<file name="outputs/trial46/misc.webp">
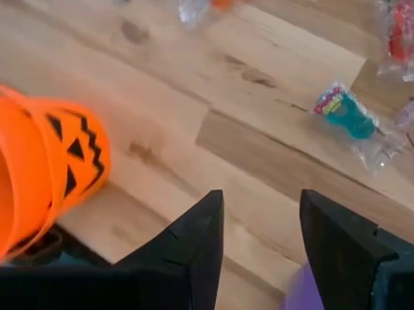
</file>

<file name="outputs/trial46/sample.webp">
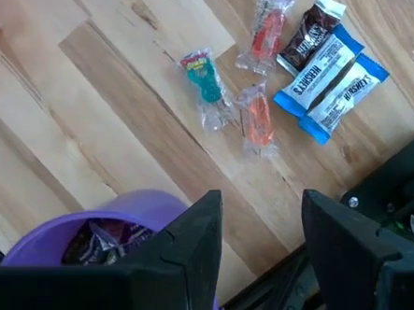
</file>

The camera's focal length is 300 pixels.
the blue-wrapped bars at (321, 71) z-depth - 11 in.
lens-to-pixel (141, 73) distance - 12 in.
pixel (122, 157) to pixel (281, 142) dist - 6 in.
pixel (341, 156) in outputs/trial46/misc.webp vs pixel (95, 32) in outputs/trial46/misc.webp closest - Pixel (341, 156) in outputs/trial46/misc.webp.
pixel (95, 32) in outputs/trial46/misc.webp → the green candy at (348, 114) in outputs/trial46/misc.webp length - 10 in.
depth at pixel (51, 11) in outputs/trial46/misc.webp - 13 in.
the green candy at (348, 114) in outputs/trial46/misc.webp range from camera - 9 in.
